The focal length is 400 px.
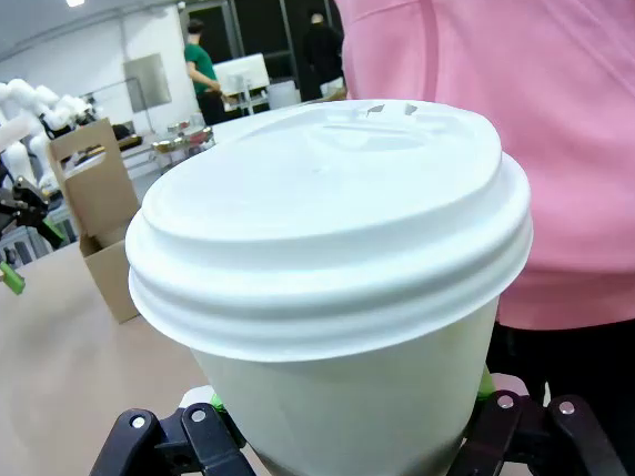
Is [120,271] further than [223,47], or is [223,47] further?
[223,47]

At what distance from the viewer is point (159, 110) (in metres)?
5.560

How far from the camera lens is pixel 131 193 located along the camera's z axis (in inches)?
19.23

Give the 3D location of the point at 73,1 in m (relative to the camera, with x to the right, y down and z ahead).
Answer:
(-2.903, -2.789, 3.557)

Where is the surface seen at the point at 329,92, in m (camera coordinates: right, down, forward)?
(0.121, -1.614, 4.288)

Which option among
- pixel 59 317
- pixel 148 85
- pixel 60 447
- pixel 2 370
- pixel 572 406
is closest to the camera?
pixel 572 406

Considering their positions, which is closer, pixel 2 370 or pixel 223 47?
pixel 2 370

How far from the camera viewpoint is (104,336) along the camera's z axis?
16.27 inches

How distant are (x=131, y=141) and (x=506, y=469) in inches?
82.53

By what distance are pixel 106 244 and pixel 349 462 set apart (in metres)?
0.503

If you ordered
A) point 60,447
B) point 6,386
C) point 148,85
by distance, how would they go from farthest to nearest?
point 148,85, point 6,386, point 60,447

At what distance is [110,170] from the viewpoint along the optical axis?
461 millimetres

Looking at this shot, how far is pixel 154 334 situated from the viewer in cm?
40.3

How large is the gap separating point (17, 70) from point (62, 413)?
636.2cm

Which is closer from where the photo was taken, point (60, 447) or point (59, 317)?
point (60, 447)

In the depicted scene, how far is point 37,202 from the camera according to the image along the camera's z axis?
41.5 centimetres

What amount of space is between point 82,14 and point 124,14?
0.726 metres

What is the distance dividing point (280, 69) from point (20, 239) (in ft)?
17.006

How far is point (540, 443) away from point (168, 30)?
254.78 inches

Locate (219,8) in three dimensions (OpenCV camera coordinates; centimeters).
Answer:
(-152.6, -350.8, 536.5)

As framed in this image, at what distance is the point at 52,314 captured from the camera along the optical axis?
486mm

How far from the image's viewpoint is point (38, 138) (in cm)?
214.1

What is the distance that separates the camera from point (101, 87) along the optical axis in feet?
16.547
